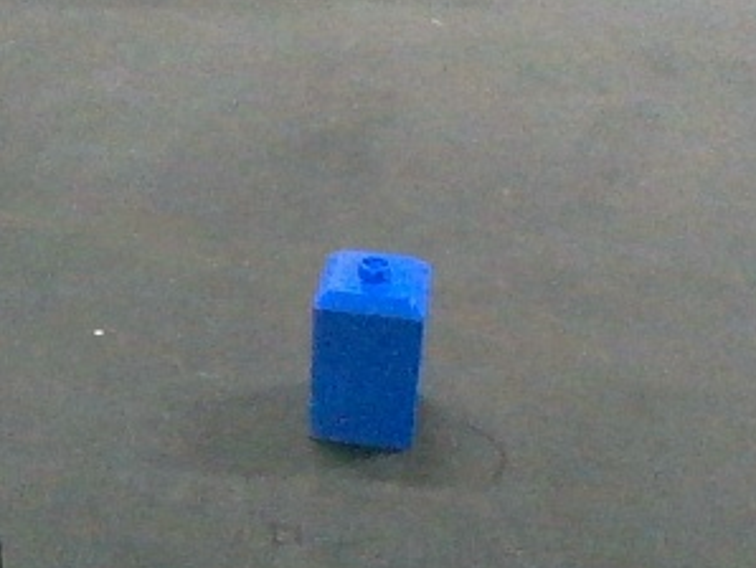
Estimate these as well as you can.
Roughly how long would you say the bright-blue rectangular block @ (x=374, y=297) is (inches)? Around 3in, longest side.
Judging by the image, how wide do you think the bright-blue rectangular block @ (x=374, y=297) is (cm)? Approximately 4cm.
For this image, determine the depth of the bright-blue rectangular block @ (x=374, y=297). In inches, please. It's 16in away.
